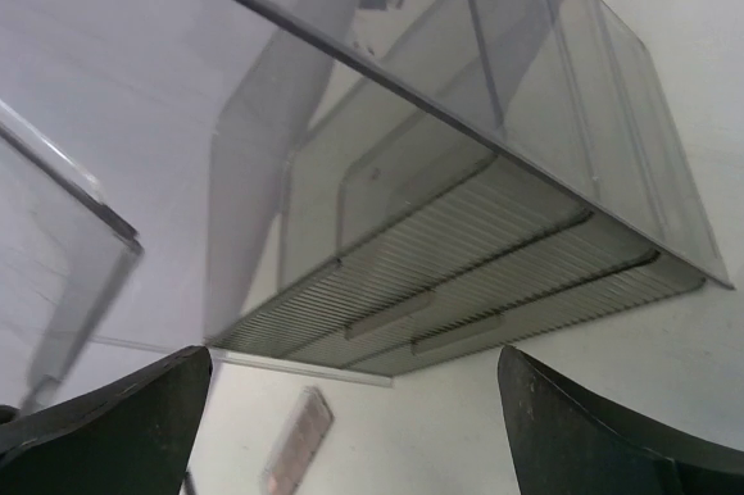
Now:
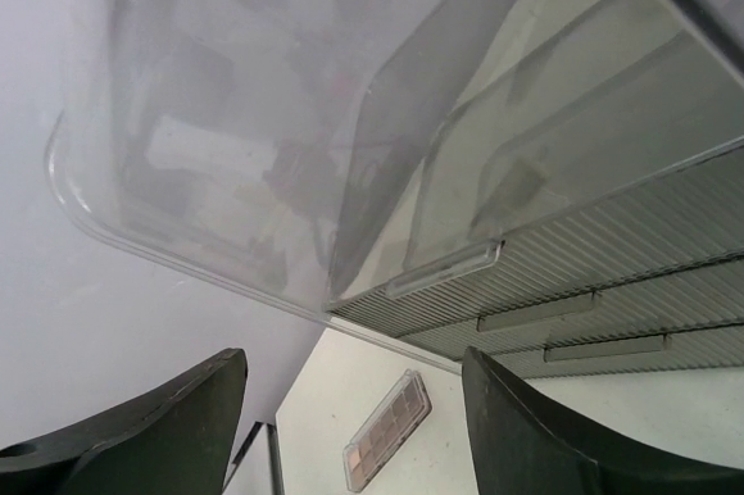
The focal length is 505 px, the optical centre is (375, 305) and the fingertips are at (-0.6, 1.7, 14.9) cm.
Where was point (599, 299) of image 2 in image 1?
[434, 294]
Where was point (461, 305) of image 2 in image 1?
[328, 318]
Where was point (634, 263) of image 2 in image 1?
[455, 259]
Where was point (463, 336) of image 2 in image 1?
[339, 346]
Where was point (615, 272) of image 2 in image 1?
[440, 270]
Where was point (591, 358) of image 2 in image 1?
[449, 344]
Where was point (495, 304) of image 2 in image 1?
[355, 313]
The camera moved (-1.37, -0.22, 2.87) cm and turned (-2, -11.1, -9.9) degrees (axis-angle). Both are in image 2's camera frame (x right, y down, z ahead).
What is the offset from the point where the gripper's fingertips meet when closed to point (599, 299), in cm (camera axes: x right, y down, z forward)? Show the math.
Same point in image 1: (434, 294)
Lens distortion: small
Without the rotation = (434, 294) rotated by (2, 11.1, 9.9) degrees = (539, 295)
Disparity in x = 539 - 599 = -60 px
Pixels from centre = 539 - 375 = 164 px
Depth = (focal length × move right - pixels from centre × move ahead) / disparity = (505 × (-1.37) - 164 × 2.87) / (-60) = (-691.85 - 470.68) / (-60) = -1162.53 / (-60) = 19.4 cm
Right of the camera = (x - centre x) × depth / focal length = (599 - 375) × 19.4 / 505 = 8.6 cm
Down from the camera = (y - centre y) × depth / focal length = (299 - 305) × 19.4 / 505 = -0.2 cm
Offset = (right, down, depth) - fingertips = (8.6, -0.2, 19.4) - (-0.6, 1.7, 14.9) = (9.2, -1.9, 4.5) cm
Is that point where the fingertips would close? no
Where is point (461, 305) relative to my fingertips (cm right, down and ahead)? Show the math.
Same point in image 1: (328, 318)
Lens distortion: small
Without the rotation = (328, 318) rotated by (2, 11.1, 9.9) degrees = (426, 301)
Disparity in x = 426 - 461 = -35 px
Pixels from centre = 426 - 375 = 51 px
Depth = (focal length × move right - pixels from centre × move ahead) / disparity = (505 × (-1.37) - 51 × 2.87) / (-35) = (-691.85 - 146.37) / (-35) = -838.22 / (-35) = 23.9 cm
Right of the camera = (x - centre x) × depth / focal length = (461 - 375) × 23.9 / 505 = 4.1 cm
Down from the camera = (y - centre y) × depth / focal length = (305 - 305) × 23.9 / 505 = 0.0 cm
Offset = (right, down, depth) - fingertips = (4.1, 0.0, 23.9) - (-0.6, 1.7, 14.9) = (4.7, -1.7, 9.0) cm
Is that point where the fingertips would close? no
